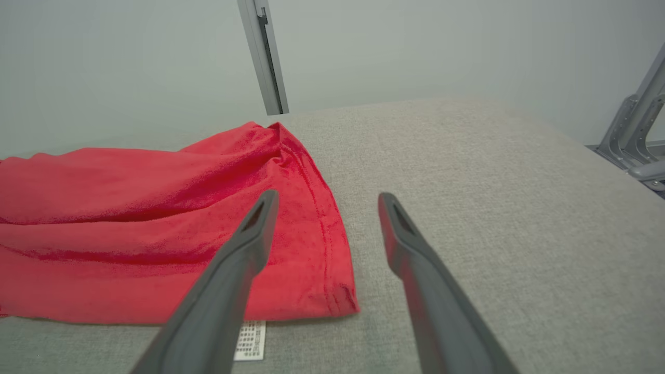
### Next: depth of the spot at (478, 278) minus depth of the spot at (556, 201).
-4.5 cm

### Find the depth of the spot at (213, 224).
18.7 cm

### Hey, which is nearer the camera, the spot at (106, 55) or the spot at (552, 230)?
the spot at (552, 230)

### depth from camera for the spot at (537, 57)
61.8 cm

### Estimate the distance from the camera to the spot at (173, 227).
18.4 cm

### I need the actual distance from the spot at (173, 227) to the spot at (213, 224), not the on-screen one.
2.9 cm

